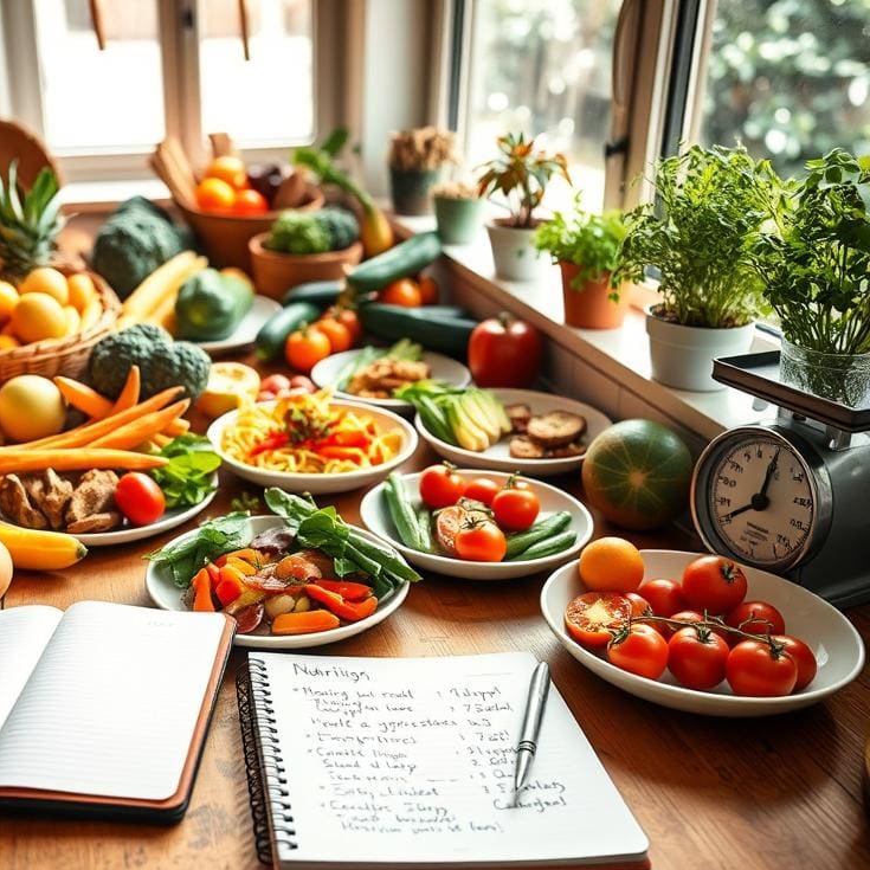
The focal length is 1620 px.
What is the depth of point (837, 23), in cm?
143.8
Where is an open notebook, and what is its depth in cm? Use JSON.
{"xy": [21, 715], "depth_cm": 111.8}
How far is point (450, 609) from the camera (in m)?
1.286
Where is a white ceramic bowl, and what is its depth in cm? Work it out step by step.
Location: (270, 640)
Opposite edges: (145, 579), (391, 614)
Size in the image = √((391 − 145)² + (614 − 579)²) = 248 px
Real size ≈ 19.5 cm
Distance from the camera = focal length × real size ÷ size in the image = 1620 × 19.5 ÷ 248 = 127.4 cm
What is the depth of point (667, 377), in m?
1.448
